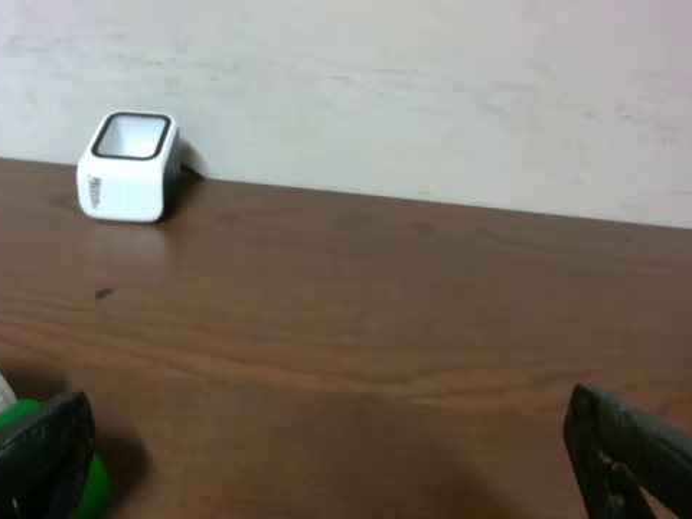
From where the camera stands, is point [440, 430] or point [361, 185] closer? Point [440, 430] is closer.
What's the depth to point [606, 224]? 0.621 m or so.
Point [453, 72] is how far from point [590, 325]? Straight line: 0.307 m.
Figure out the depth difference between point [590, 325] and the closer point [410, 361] Depth difference is 0.067 m.
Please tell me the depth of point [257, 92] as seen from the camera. 0.551 m, roughly.
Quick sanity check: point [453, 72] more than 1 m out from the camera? no
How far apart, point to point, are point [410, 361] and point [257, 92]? It comes to 0.370 m.
